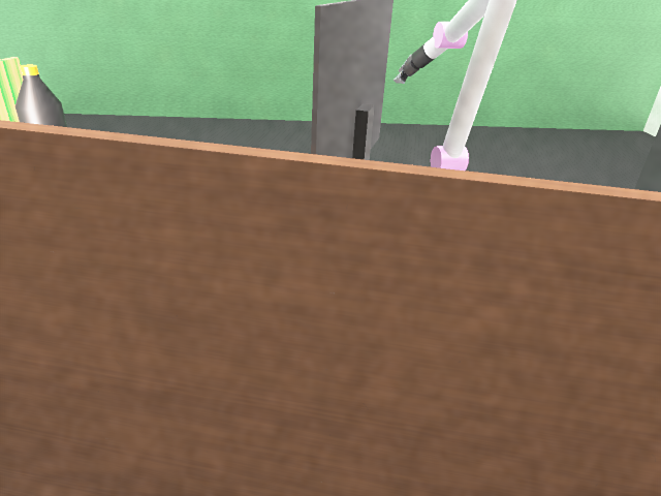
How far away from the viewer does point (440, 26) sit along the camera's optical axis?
3.775ft

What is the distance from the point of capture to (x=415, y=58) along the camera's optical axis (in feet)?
4.089

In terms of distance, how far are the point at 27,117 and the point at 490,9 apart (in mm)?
940

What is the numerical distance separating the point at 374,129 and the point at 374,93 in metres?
0.103

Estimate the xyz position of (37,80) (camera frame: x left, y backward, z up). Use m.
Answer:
(0.612, -0.985, 0.351)

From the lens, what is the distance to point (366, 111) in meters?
0.917

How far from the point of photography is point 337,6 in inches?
27.22

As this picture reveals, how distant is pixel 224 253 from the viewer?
0.457m

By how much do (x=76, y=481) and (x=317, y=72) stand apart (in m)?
0.710

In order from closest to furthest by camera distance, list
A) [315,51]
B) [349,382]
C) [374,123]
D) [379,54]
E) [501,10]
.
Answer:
[349,382] → [315,51] → [501,10] → [379,54] → [374,123]

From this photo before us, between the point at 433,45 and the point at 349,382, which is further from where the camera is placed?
the point at 433,45

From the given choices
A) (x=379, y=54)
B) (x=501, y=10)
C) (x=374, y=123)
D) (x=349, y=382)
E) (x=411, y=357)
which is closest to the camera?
(x=411, y=357)

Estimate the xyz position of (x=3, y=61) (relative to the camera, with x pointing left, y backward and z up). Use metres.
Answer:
(0.962, -1.387, 0.548)

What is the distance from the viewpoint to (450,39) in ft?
3.732

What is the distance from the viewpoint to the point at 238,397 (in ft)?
1.831

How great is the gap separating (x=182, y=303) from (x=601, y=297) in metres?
0.402

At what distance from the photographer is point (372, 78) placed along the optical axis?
3.334ft

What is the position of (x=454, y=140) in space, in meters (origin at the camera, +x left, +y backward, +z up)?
(-0.266, -1.009, 0.231)

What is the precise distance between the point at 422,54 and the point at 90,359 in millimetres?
1056

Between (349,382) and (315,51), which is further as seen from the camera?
(315,51)

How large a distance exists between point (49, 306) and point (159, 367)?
0.142 metres

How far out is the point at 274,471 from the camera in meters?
0.618

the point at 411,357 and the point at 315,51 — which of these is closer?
the point at 411,357
